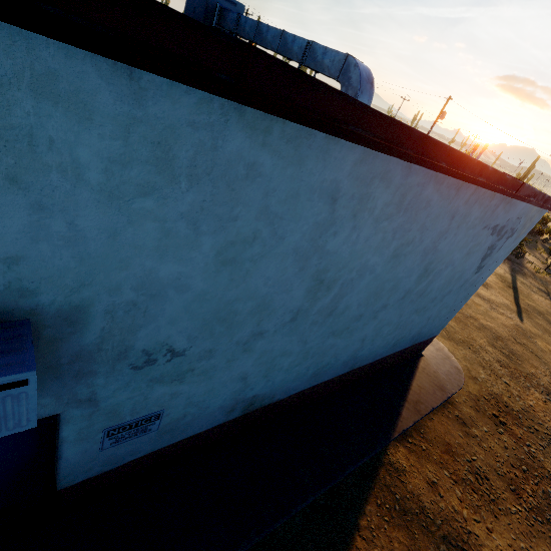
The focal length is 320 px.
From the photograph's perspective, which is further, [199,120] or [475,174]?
[475,174]

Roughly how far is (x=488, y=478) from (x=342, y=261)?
6483 mm

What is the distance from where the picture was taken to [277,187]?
7.64 feet

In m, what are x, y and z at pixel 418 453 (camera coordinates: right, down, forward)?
(2.91, 3.60, 6.40)

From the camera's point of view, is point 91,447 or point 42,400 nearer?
point 42,400

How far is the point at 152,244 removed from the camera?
2.10 m

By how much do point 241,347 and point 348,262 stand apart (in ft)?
4.93

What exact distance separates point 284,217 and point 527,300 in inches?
808

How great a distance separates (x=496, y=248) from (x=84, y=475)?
775 cm

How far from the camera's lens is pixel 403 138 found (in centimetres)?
258

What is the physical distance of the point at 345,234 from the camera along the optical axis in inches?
125

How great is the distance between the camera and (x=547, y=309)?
684 inches

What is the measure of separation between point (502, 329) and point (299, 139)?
14337mm

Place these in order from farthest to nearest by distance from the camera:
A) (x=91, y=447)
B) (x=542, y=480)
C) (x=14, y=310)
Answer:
(x=542, y=480), (x=91, y=447), (x=14, y=310)

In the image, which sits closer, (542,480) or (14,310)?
(14,310)

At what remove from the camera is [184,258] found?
2.32 metres

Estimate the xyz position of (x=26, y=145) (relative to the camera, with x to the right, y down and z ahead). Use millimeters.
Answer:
(-1078, -566, 1449)

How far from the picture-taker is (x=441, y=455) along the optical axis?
21.5 feet

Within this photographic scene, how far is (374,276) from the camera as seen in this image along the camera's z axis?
4156mm

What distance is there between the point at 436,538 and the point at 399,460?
1.21 m

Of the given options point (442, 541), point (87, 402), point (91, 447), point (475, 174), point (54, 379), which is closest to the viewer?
point (54, 379)

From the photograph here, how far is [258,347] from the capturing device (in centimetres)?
373

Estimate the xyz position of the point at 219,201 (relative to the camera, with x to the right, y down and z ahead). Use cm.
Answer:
(-36, -49, 215)
